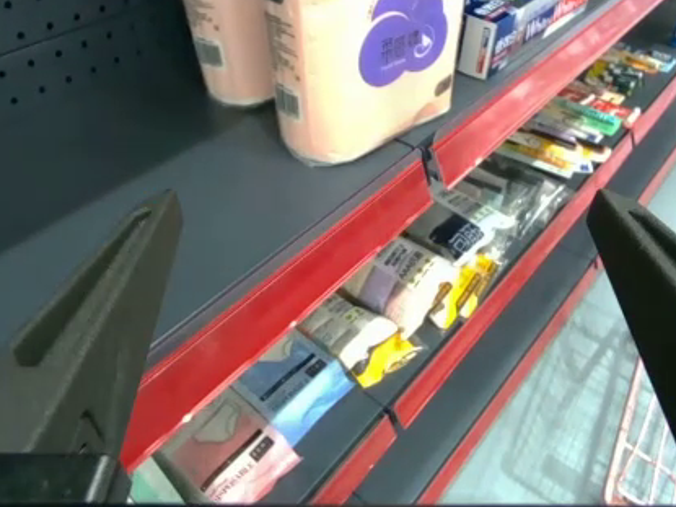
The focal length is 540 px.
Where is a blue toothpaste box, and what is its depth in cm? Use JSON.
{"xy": [292, 385], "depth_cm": 70.0}
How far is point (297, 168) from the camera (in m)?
0.405
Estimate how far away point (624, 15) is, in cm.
66.5
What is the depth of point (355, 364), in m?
0.747
